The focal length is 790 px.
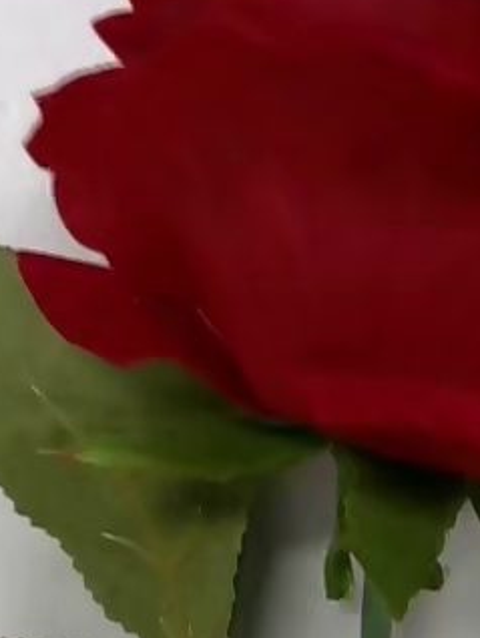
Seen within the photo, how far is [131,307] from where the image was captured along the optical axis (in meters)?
0.10

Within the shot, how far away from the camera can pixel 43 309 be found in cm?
10.0

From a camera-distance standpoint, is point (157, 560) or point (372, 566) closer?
point (372, 566)

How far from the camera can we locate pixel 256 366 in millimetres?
90

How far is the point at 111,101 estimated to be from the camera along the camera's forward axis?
7.8cm

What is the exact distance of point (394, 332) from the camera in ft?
0.26

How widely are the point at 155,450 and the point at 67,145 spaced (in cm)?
4.0

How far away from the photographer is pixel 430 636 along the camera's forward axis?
0.12m

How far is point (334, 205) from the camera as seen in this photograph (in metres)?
0.07

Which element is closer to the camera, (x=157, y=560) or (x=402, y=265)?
(x=402, y=265)

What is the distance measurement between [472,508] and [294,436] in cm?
4.2

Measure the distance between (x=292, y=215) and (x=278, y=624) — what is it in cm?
7.8

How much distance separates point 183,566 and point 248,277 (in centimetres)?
5.4

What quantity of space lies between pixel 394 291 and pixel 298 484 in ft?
0.20

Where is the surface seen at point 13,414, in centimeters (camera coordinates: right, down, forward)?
(-3.3, 1.4, 11.5)

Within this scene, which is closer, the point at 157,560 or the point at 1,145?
the point at 157,560

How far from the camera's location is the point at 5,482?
0.398 ft

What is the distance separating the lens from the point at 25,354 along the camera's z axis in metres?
0.11

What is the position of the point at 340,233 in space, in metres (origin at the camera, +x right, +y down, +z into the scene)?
(0.010, -0.008, 0.076)

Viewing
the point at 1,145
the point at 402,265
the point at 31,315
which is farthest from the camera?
the point at 1,145

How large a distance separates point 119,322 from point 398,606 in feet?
0.16

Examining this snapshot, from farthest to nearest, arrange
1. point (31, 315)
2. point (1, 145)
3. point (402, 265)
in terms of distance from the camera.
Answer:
point (1, 145), point (31, 315), point (402, 265)

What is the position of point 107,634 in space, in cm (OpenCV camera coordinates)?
(-2.3, 5.3, 12.8)
